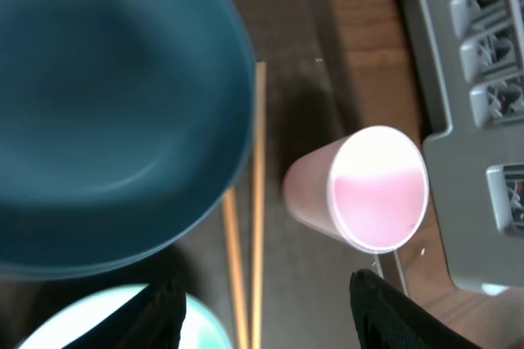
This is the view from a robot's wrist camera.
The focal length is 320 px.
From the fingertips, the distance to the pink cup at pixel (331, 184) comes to 9 cm.
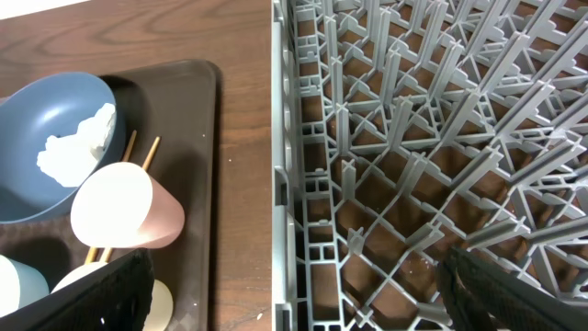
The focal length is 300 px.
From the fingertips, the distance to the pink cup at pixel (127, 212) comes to 21 cm.
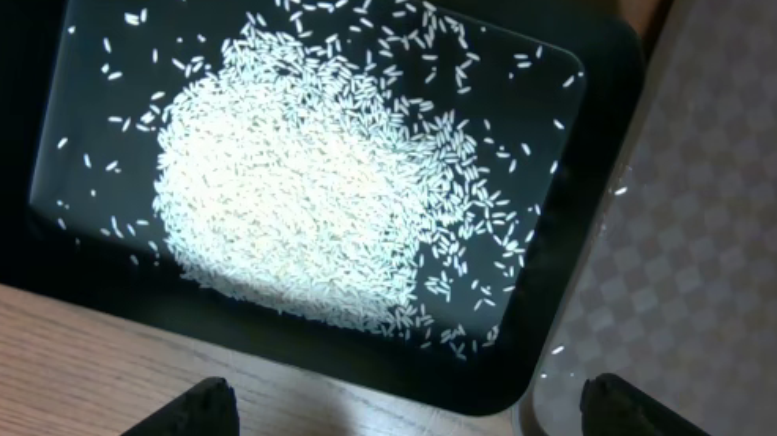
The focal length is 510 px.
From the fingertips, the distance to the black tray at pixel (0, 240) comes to 24 cm.
